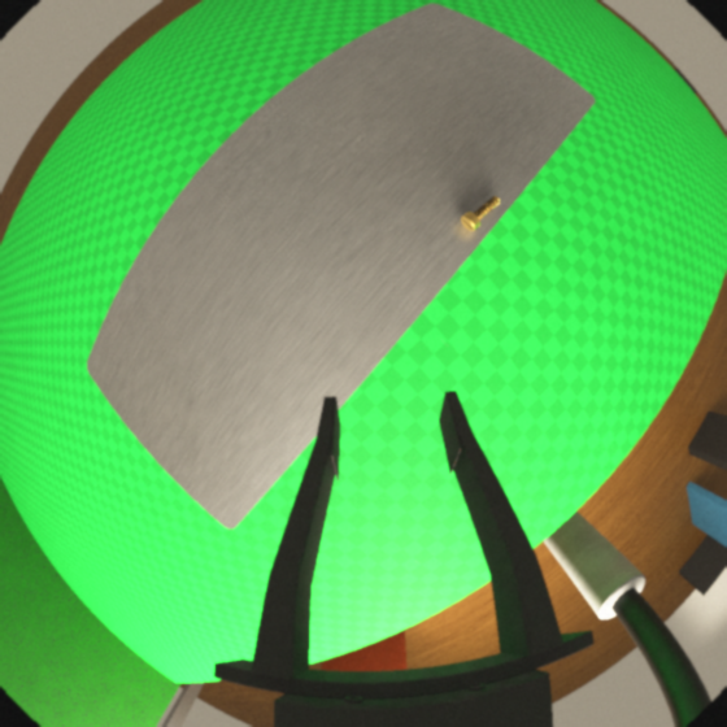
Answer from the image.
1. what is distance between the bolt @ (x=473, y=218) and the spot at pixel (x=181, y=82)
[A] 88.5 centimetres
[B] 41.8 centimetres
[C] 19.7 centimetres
B
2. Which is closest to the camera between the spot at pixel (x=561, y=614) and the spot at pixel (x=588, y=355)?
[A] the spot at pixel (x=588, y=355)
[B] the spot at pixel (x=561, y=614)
A
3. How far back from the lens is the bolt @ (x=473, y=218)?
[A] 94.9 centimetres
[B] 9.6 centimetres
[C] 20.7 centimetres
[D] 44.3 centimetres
C
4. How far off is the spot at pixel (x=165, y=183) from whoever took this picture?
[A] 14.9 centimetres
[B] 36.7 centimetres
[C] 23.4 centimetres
C
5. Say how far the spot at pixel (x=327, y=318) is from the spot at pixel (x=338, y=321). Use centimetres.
0.9 centimetres
